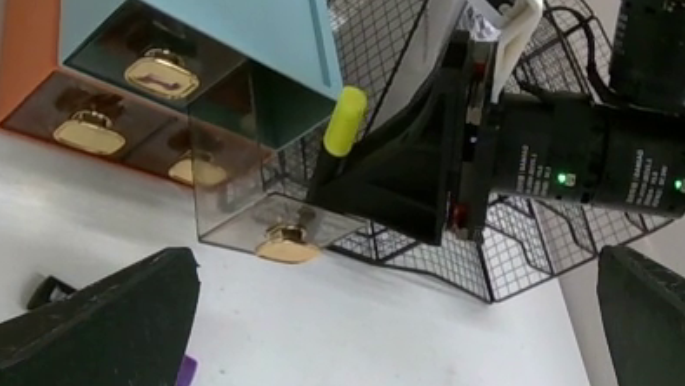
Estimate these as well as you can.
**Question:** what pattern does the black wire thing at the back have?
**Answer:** Open square grid mesh

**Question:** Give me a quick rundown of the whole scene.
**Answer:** A small drawer organizer with gold handles sits on a white surface, and one of its clear drawers is pulled open. A black robot arm with green lights reaches in from the right, with a yellow-green-tipped item by its gripper. Black wire mesh stands behind them, and dark gripper fingers show at the lower left and right edges.

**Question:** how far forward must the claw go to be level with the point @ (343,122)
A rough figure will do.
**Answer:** about 0.18m

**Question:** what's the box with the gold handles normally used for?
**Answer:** It's normally used for storing small items in its drawers.

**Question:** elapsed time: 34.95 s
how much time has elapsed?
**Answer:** 34.95 s have elapsed.

